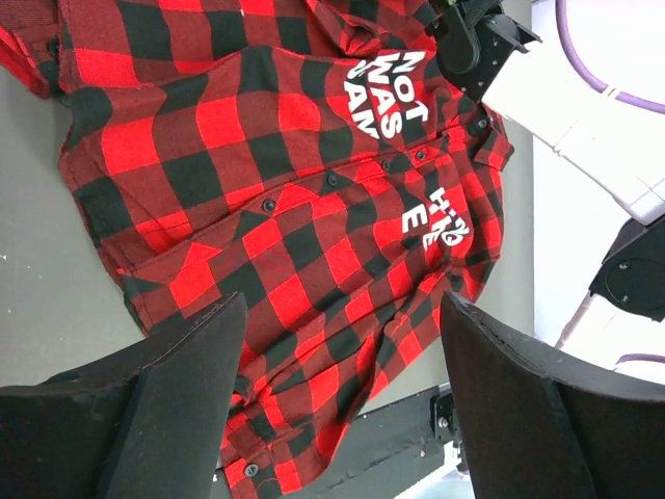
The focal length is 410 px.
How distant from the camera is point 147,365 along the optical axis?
0.264 ft

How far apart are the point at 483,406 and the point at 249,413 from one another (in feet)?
0.956

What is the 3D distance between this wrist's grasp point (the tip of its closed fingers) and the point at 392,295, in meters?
0.359

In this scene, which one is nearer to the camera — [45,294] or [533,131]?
[45,294]

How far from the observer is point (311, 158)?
0.414 m

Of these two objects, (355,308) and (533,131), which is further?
(355,308)

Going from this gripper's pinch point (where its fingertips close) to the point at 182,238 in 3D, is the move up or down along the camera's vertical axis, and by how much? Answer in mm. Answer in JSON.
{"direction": "up", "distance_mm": 28}

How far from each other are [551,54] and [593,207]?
494 mm

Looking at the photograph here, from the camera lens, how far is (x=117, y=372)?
75 mm

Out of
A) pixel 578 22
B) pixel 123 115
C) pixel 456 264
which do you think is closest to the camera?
pixel 123 115

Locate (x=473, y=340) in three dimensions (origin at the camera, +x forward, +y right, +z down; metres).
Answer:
(0.108, 0.036, 0.024)

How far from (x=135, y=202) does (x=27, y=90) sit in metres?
0.092

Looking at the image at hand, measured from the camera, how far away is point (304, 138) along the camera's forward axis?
15.99 inches

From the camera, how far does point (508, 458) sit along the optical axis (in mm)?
86

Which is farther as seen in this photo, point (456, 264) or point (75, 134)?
point (456, 264)

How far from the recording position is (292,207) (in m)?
0.390

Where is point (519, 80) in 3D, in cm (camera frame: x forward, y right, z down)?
(35.2, 15.9, -14.8)

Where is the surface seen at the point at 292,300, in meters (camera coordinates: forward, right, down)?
(0.399, -0.044, 0.050)

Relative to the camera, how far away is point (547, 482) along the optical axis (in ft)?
0.235

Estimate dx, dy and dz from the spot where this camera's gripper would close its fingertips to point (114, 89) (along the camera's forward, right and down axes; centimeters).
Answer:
(10.1, -14.0, -11.9)

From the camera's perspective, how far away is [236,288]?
14.03 inches

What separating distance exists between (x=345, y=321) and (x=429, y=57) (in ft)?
1.148

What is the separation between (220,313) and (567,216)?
82.2 cm

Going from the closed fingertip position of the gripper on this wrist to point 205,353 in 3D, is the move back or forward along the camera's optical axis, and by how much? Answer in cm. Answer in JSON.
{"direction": "back", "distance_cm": 4.4}

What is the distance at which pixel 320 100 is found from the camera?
0.412 m

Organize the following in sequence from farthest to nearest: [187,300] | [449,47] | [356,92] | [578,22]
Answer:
[578,22] > [356,92] > [449,47] > [187,300]

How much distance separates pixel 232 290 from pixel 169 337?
0.260m
